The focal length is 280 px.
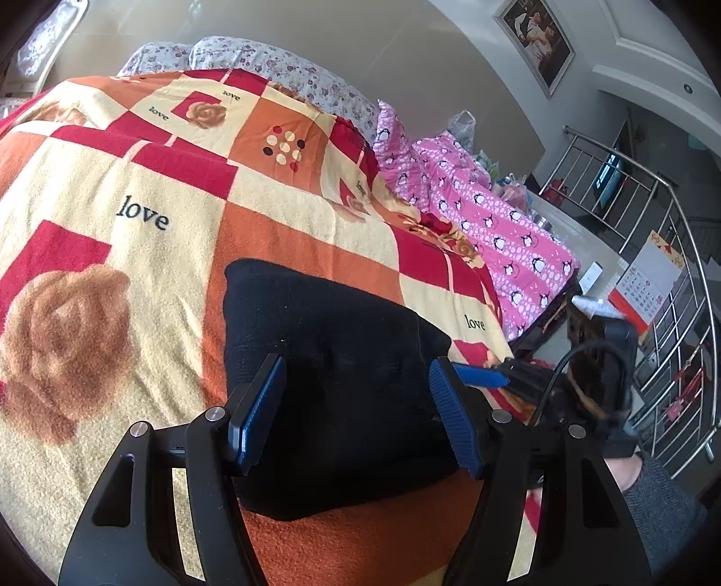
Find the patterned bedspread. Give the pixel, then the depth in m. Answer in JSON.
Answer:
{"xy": [135, 189], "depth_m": 0.184}

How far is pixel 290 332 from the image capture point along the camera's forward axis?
144mm

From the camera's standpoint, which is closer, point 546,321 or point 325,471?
point 325,471

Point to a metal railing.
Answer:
(692, 249)

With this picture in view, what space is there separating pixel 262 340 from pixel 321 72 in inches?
41.41

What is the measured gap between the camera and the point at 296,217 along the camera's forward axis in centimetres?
30.6

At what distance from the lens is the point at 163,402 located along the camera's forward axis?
11.3cm

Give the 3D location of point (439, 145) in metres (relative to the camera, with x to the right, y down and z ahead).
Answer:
(0.450, -0.806, 1.306)

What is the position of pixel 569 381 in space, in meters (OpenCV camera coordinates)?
(0.167, 0.068, 0.162)

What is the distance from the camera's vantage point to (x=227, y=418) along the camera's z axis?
72mm

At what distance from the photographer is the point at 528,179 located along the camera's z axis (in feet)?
6.184

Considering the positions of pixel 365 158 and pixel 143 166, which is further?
pixel 365 158

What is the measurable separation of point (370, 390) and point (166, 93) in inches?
30.41

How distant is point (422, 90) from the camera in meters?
1.180

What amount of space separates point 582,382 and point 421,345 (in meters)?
0.133

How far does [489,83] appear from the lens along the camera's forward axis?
121.9cm

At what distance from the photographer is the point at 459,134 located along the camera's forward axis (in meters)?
1.373

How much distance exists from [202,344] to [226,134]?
1.872ft

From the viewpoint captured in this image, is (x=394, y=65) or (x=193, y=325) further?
(x=394, y=65)

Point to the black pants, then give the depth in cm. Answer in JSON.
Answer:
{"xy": [333, 361], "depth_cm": 15.5}
